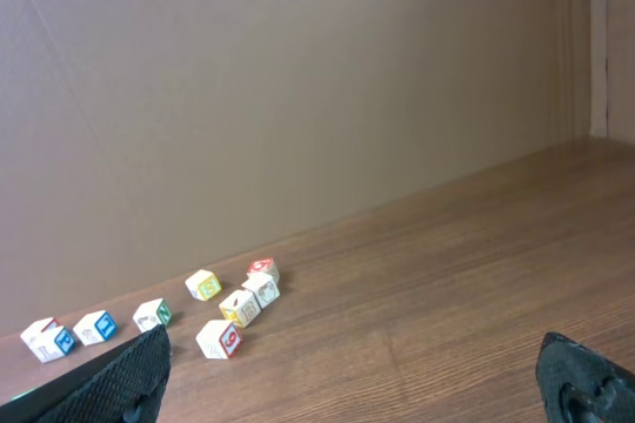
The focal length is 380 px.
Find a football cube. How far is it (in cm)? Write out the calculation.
Position in the image: (205, 287)
Edges: (190, 293), (215, 277)
Span in pixels = sqrt((215 - 190)**2 + (293 - 277)**2) = 30 px
Actual span ~ 3.9 cm
Depth = focal length * actual span / span in pixels = 380 * 3.9 / 30 = 49.4 cm
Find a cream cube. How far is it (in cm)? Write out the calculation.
Position in the image: (218, 338)
Edges: (204, 325), (233, 354)
Span in pixels = sqrt((233 - 204)**2 + (354 - 325)**2) = 41 px
Actual span ~ 4.5 cm
Depth = focal length * actual span / span in pixels = 380 * 4.5 / 41 = 41.7 cm
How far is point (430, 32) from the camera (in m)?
0.572
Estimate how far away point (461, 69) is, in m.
0.602
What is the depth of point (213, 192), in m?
0.595
